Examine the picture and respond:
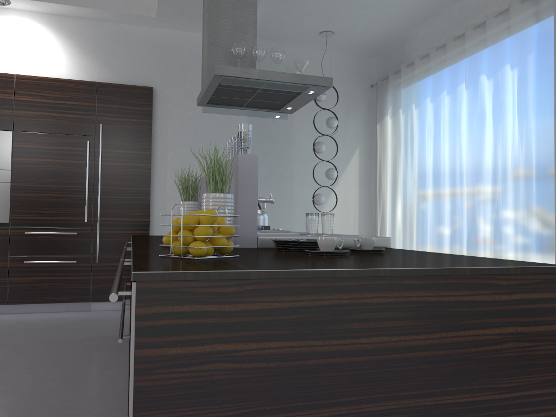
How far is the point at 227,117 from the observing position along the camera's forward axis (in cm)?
574

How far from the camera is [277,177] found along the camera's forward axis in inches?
268

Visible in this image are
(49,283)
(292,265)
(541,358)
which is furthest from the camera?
(49,283)

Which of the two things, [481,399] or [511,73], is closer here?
[481,399]

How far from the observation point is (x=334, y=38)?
652 cm

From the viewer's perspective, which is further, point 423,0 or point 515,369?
point 423,0

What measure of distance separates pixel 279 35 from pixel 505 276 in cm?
568

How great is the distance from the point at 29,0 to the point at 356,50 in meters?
4.22

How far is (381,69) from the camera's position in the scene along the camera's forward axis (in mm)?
7155

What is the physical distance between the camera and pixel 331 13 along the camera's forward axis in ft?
18.9

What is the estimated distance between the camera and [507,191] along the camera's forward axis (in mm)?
4633

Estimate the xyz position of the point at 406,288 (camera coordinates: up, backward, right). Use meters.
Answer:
(-0.22, -1.30, 0.35)

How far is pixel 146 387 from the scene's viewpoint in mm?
1095

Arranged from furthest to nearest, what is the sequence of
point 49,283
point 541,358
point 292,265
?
point 49,283 > point 541,358 > point 292,265

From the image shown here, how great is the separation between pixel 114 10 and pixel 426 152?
391 cm

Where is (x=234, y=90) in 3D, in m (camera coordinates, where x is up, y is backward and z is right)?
(0.95, -3.87, -0.35)

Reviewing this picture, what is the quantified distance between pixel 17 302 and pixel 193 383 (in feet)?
15.2

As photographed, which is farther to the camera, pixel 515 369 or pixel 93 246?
pixel 93 246

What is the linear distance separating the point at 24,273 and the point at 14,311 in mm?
411

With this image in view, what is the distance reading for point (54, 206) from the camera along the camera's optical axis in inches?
201

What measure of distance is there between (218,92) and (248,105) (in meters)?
0.47

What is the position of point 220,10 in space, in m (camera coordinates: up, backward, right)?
(1.54, -3.74, -0.45)

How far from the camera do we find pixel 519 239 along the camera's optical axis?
442 cm
